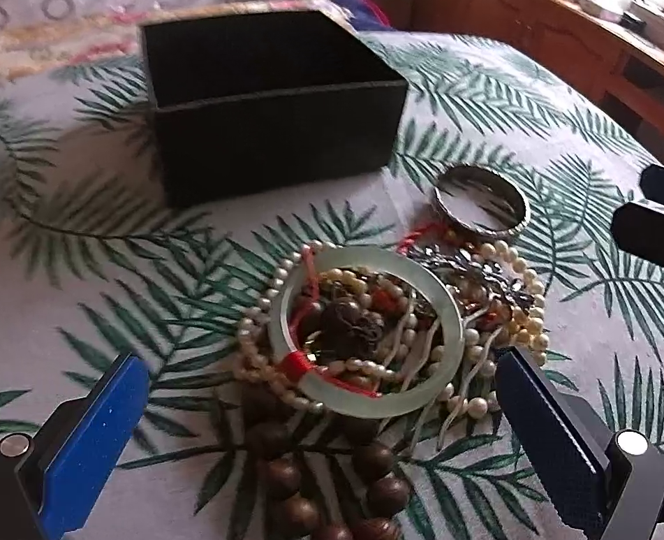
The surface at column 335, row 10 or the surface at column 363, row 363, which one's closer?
surface at column 363, row 363

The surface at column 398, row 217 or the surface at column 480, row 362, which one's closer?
surface at column 480, row 362

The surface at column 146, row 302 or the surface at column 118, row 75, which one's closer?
surface at column 146, row 302

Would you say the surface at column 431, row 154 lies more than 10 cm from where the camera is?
Yes

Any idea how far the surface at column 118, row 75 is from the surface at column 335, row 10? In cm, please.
121.5

